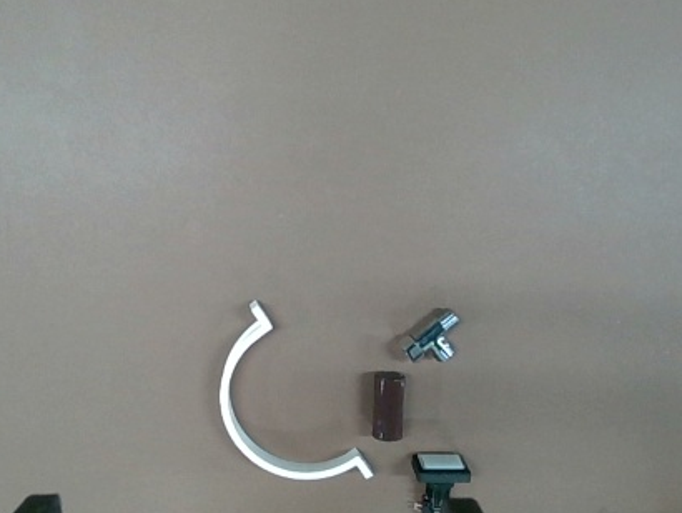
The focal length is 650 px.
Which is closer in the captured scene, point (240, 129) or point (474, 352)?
point (240, 129)

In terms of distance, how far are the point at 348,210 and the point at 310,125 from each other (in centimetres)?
8.5

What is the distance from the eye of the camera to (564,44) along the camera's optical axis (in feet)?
2.022

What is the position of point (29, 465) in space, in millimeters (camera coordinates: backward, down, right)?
(-590, 202, -301)

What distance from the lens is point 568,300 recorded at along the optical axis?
63.7cm

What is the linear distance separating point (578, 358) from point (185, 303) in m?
0.384

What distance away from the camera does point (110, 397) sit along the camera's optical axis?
23.39 inches

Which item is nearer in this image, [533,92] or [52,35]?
[52,35]

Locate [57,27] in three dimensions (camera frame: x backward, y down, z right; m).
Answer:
(-0.563, -0.203, -0.252)

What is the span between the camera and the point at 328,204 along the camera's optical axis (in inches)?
23.74

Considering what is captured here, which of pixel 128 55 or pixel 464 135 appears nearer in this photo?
pixel 128 55

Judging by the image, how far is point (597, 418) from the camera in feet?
2.135

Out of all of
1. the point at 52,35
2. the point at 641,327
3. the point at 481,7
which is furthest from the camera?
the point at 641,327

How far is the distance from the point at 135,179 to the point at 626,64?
0.465 metres

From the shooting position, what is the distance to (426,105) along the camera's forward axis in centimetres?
60.6

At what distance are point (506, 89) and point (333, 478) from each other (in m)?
0.405

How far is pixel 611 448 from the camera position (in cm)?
65.5

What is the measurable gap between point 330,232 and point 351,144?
3.27 inches

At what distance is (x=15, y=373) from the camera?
1.910 feet

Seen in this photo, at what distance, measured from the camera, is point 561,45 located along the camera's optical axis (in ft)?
2.021

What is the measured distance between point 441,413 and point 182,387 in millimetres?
253

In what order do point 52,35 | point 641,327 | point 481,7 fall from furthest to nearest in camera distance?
point 641,327 > point 481,7 > point 52,35

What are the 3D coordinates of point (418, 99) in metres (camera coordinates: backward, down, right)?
(-0.605, -0.143, 0.069)
